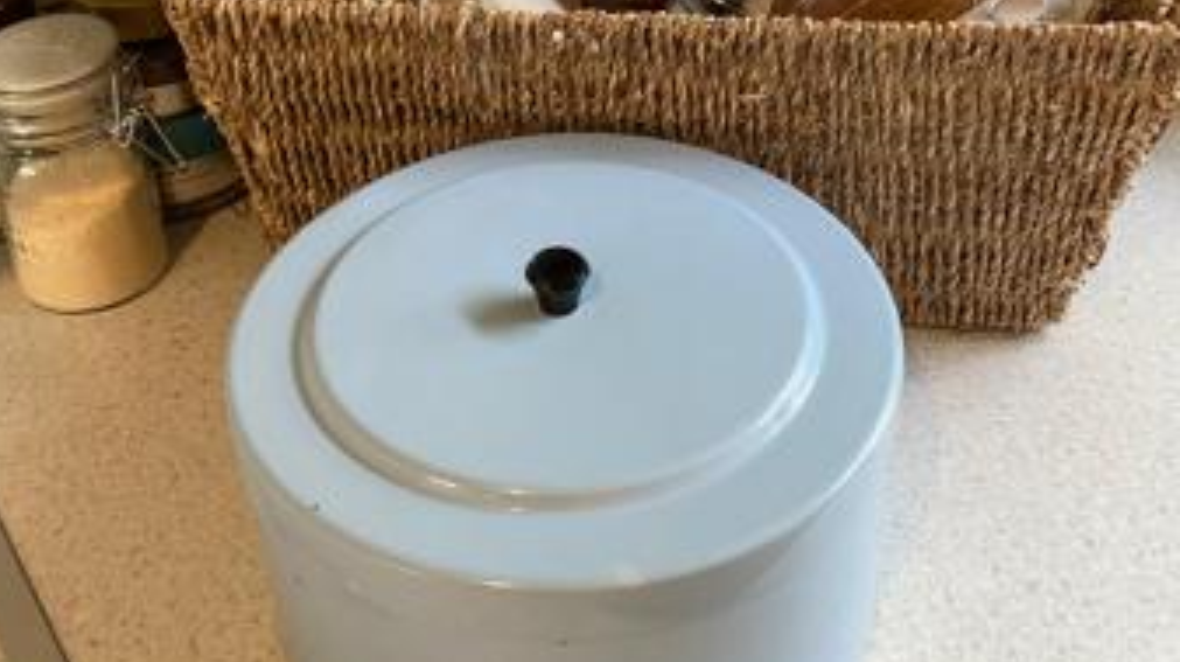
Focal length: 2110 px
depth to the white ceramic pot at pixel 568,474 = 0.733 meters
d(pixel 15,120, the spice jar with green label at pixel 162,78) = 0.078 meters
pixel 1174,26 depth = 0.852 meters
Euclidean distance the white ceramic pot at pixel 568,474 to the glass jar with metal lid at pixel 68,162 = 0.345 meters
distance camera to the spice jar with green label at pixel 162,78 = 1.006 meters
spatial distance pixel 152,607 to pixel 568,141 = 0.254 meters
the glass jar with metal lid at pixel 68,162 distance to camera = 0.975 meters
